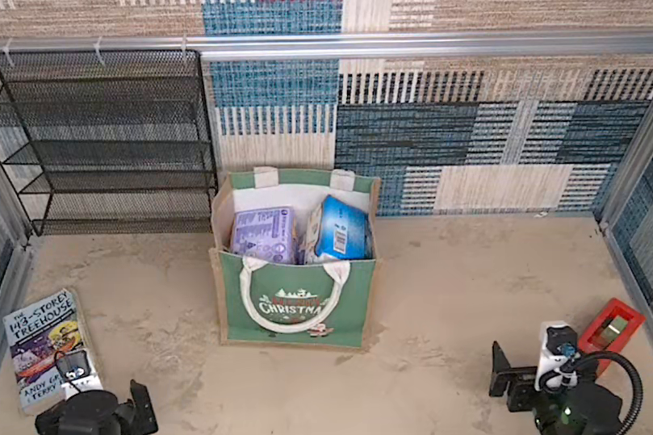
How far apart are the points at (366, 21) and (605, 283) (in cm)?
64.7
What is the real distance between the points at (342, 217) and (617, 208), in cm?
63.6
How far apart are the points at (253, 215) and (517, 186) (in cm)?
56.4
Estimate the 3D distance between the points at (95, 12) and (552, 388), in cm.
84.6
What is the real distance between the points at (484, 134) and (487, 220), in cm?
18.7
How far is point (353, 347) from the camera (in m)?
1.03
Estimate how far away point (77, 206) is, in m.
1.21
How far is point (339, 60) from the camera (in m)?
1.01
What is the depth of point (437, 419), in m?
0.96
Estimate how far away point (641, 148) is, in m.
1.11
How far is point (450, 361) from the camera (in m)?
1.02
